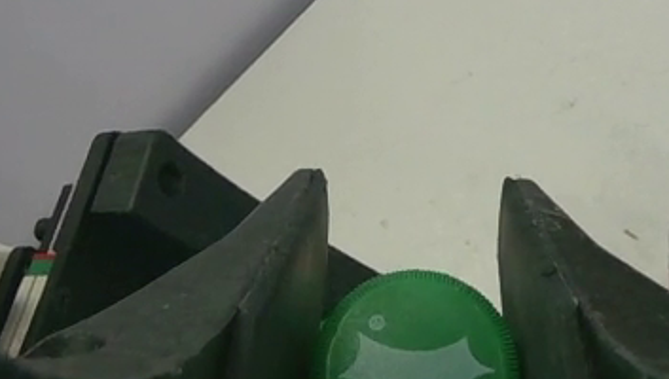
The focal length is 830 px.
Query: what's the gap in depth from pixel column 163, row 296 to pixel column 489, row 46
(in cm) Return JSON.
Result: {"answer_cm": 62}
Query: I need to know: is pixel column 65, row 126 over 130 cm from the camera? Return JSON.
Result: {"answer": false}
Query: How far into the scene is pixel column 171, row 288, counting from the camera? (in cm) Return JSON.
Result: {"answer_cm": 10}
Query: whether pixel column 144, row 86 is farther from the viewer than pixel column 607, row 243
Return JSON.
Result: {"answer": true}
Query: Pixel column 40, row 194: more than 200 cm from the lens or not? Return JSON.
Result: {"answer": false}
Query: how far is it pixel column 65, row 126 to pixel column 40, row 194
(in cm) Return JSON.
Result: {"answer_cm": 6}
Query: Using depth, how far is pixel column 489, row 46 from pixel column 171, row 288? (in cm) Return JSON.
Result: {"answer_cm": 66}
